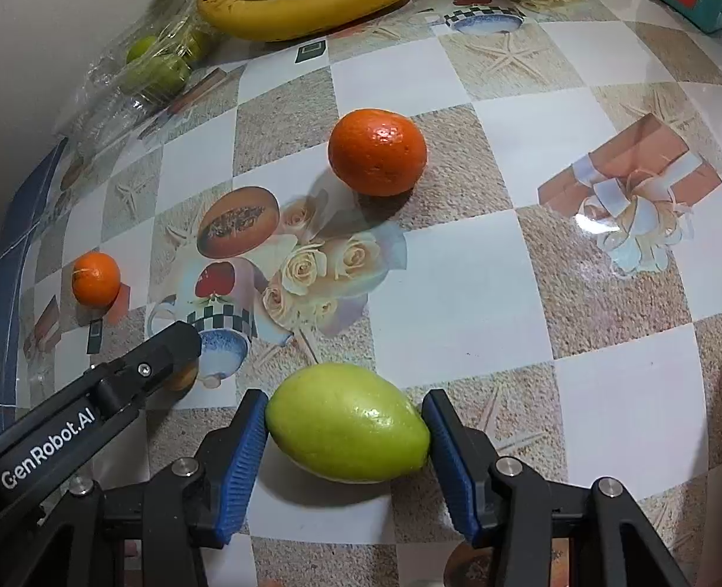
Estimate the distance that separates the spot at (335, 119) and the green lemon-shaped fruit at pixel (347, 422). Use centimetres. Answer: About 14.9 cm apart.
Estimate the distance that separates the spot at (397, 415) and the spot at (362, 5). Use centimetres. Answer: About 24.1 cm apart.
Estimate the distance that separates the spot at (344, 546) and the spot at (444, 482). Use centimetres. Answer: About 6.6 cm apart.
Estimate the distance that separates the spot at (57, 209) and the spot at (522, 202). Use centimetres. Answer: About 41.8 cm apart.
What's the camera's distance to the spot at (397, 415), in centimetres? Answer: 10.1 cm, roughly.
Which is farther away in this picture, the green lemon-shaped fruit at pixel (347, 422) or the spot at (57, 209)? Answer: That's the spot at (57, 209).
